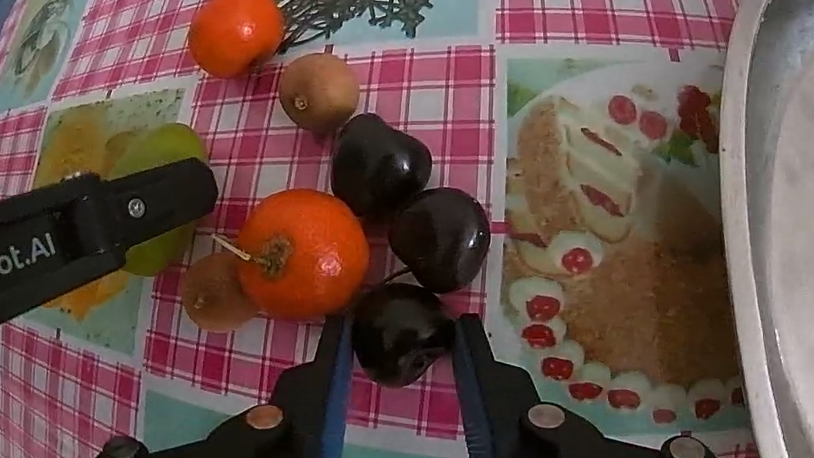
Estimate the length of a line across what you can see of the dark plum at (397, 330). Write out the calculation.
Real span ≈ 2.6 cm
Edges: (363, 293), (430, 366)
Apparent span = √((430 - 363)² + (366 - 293)²) = 99 px
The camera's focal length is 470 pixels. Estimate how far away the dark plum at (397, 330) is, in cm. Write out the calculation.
Depth = focal length × real span / apparent span = 470 × 2.6 / 99 = 12.3 cm
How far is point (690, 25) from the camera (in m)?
0.13
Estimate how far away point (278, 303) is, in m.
0.12
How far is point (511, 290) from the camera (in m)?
0.13
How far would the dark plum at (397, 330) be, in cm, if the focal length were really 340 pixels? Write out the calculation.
Depth = focal length × real span / apparent span = 340 × 2.6 / 99 = 8.9 cm
